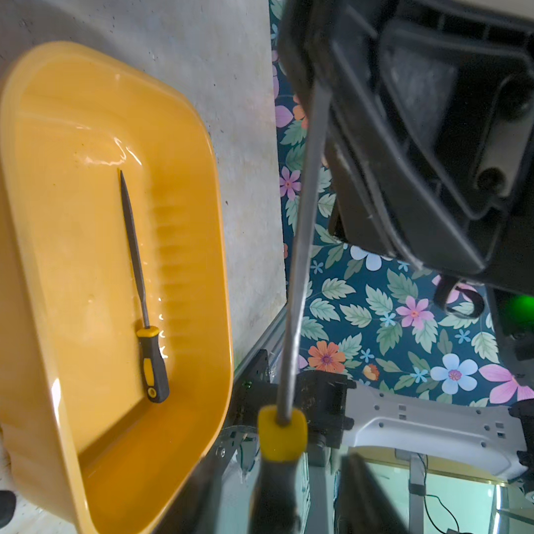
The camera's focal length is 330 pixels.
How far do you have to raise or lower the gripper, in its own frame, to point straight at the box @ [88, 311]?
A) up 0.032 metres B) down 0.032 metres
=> B
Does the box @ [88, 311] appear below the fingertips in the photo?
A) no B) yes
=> A
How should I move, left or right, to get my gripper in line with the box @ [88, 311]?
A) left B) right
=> A
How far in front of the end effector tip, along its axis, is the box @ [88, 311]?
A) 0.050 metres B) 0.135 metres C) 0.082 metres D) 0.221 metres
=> B
